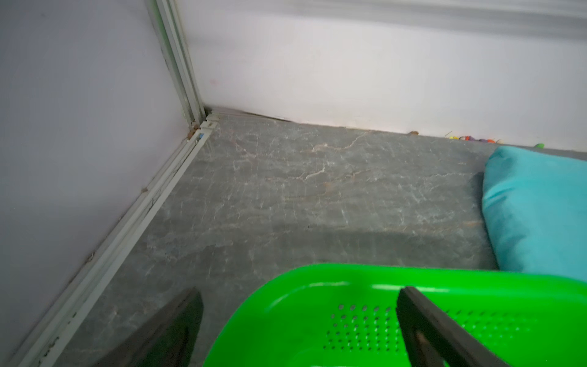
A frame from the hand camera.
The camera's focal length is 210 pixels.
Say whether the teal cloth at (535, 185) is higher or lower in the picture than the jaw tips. In the picture, the teal cloth at (535, 185) appears higher than the jaw tips.
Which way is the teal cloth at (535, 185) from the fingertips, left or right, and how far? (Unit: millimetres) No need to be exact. Roughly 315 mm right.
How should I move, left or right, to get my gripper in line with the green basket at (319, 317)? From what I can see, right.
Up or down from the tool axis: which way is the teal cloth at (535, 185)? Move down.
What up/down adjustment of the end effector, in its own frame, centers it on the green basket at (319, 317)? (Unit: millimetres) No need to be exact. Looks like 49 mm down.
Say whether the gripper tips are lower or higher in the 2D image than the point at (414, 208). The gripper tips are lower in the 2D image.
